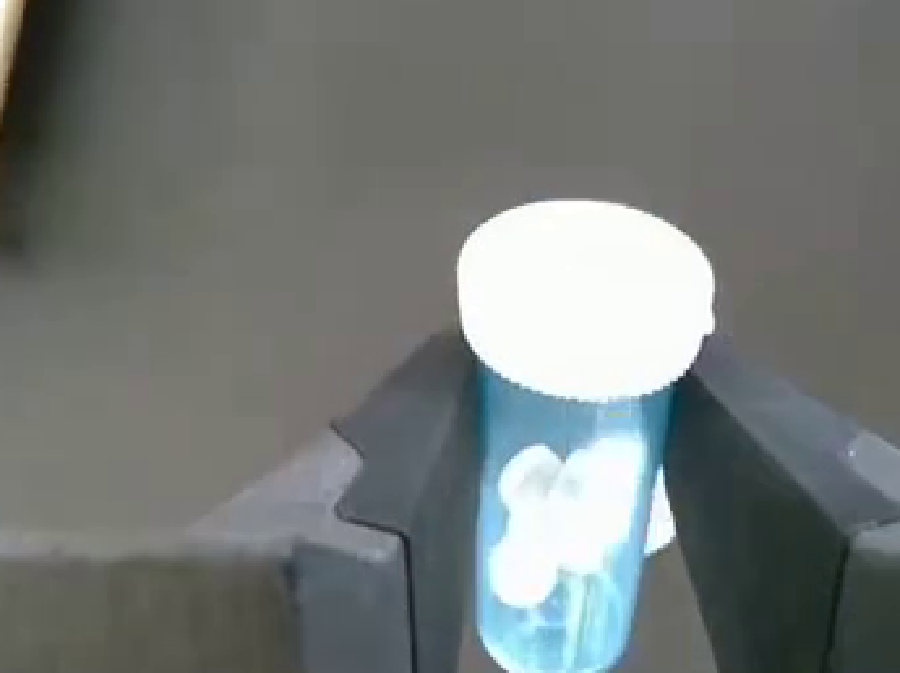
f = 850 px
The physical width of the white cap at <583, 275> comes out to 1.0 inches.
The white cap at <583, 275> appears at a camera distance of 3.7 inches.
